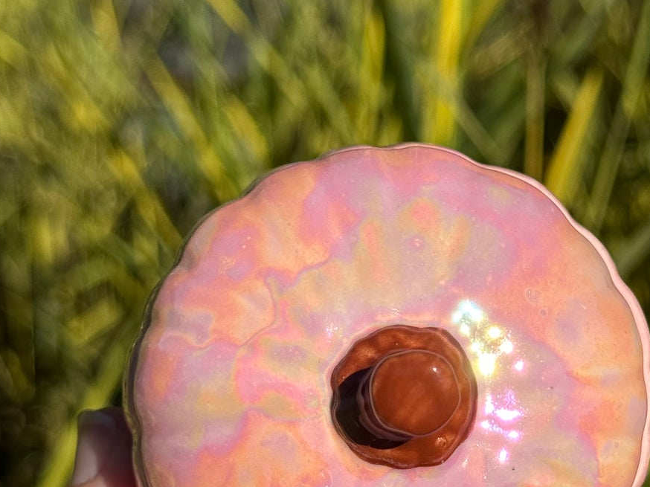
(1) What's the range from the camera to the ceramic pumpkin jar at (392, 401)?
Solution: About 9.2 in.
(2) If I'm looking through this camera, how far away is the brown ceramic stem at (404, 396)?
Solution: Roughly 9.3 in from the viewpoint.
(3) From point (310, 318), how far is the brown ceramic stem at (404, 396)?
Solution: The distance is about 1.0 in.
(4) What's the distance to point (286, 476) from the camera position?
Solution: Its depth is about 9.8 in.
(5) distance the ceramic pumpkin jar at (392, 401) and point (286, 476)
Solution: Just about 1.0 in.
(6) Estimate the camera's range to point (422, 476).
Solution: Depth: 9.8 in.
